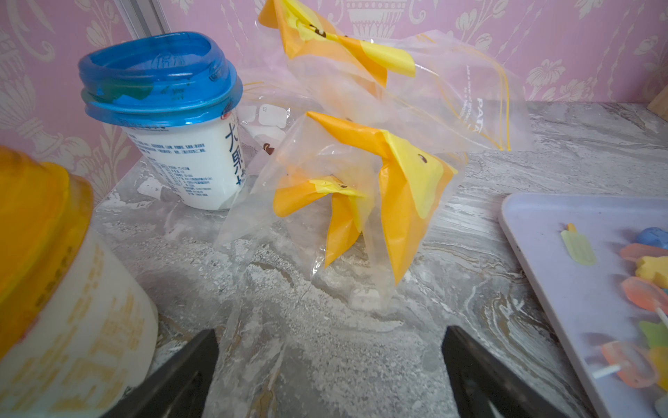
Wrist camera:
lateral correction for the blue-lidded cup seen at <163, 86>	9.9cm to the left
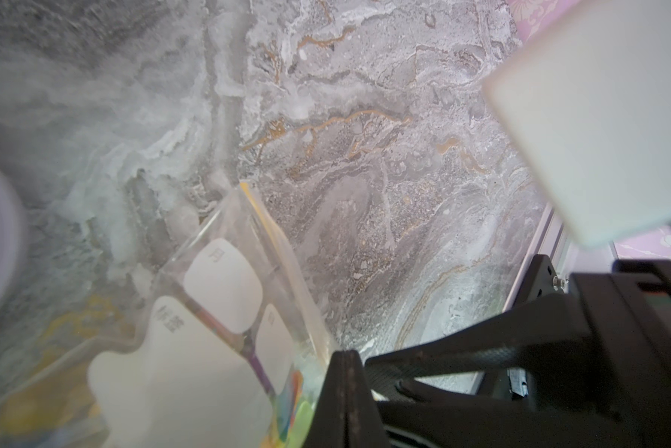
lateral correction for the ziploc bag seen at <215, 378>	3.9cm to the left
